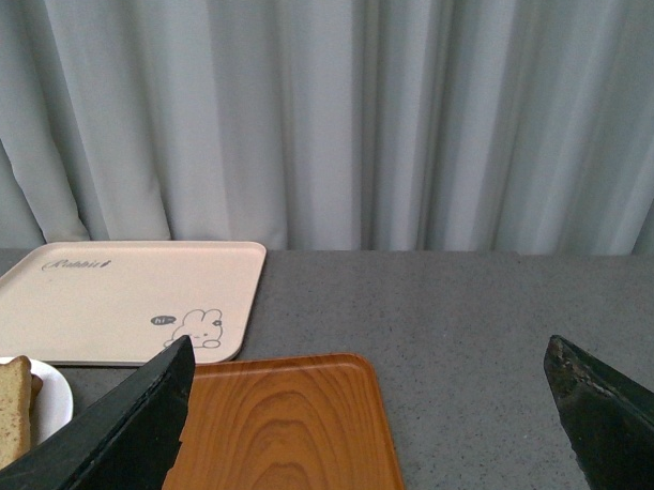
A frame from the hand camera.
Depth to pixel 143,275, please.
Close to 64.2 centimetres.
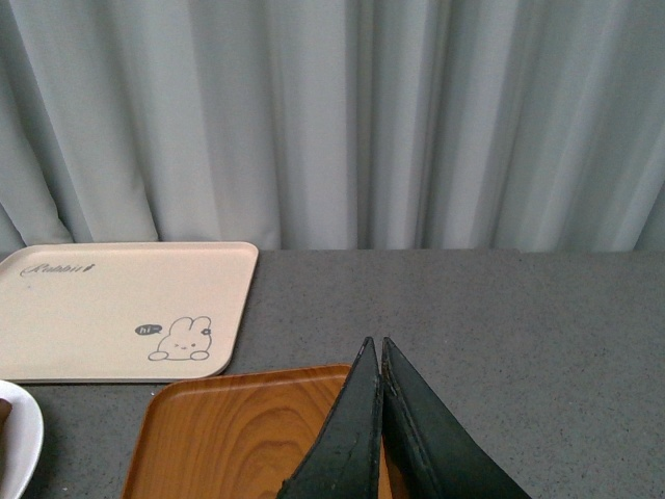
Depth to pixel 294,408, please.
Close to 40.4 centimetres.
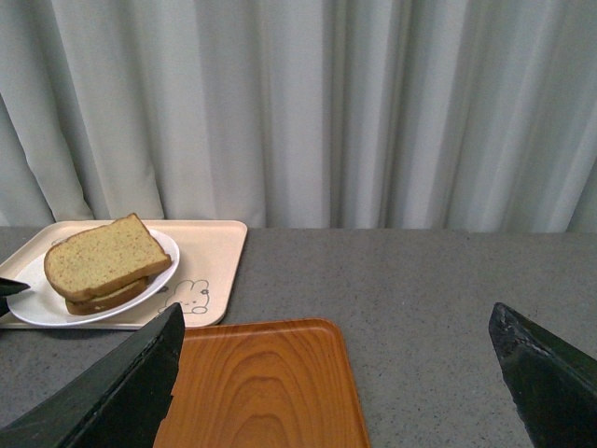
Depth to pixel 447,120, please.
Close to 60.5 centimetres.
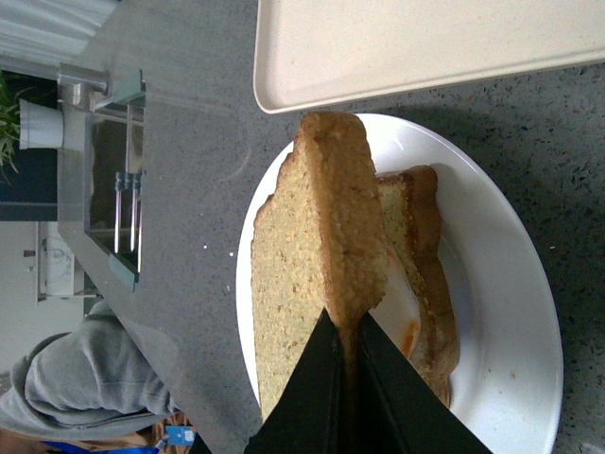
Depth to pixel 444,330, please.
Close to 14.7 centimetres.
